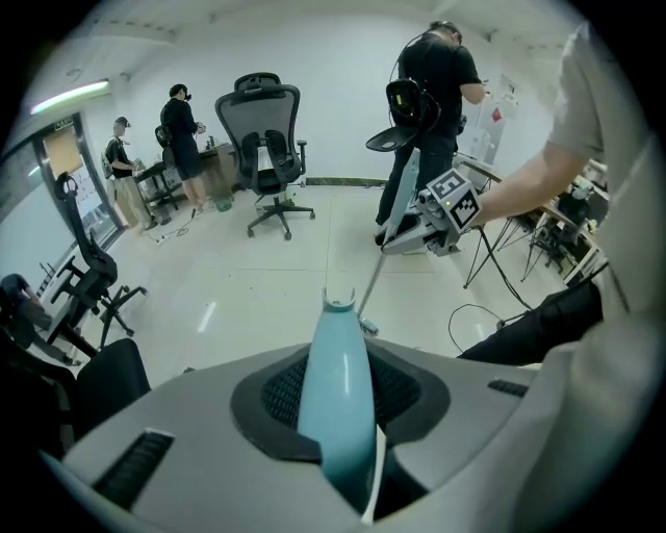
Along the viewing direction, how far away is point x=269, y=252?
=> In camera coordinates, point x=269, y=252 has a depth of 46.6 inches.
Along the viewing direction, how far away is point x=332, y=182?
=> In camera coordinates, point x=332, y=182 has a depth of 85.9 inches.
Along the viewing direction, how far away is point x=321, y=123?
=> In camera coordinates, point x=321, y=123 has a depth of 63.0 inches.
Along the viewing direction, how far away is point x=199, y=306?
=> In camera coordinates, point x=199, y=306 has a depth of 32.5 inches.
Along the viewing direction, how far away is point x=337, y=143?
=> In camera coordinates, point x=337, y=143 has a depth of 70.4 inches.
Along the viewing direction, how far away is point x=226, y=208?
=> In camera coordinates, point x=226, y=208 has a depth of 68.4 inches.
